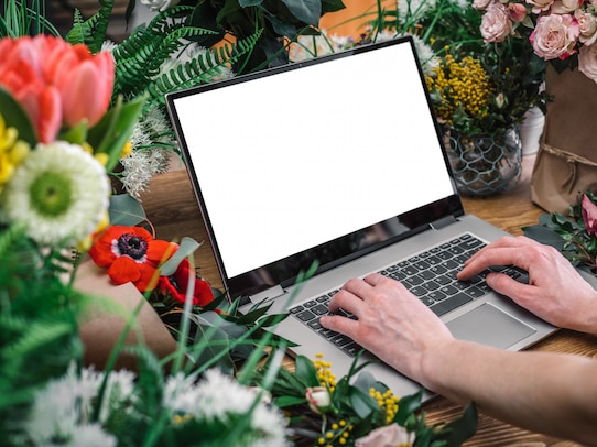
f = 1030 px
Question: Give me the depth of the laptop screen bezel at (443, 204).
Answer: The laptop screen bezel at (443, 204) sits about 130.4 centimetres away.

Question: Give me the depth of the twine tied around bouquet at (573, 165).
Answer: The twine tied around bouquet at (573, 165) sits about 133.1 centimetres away.

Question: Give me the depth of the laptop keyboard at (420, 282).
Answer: The laptop keyboard at (420, 282) sits about 118.4 centimetres away.

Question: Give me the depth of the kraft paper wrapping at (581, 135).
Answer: The kraft paper wrapping at (581, 135) sits about 132.6 centimetres away.

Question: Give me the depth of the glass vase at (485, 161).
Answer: The glass vase at (485, 161) sits about 138.0 centimetres away.

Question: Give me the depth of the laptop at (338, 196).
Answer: The laptop at (338, 196) sits about 122.5 centimetres away.

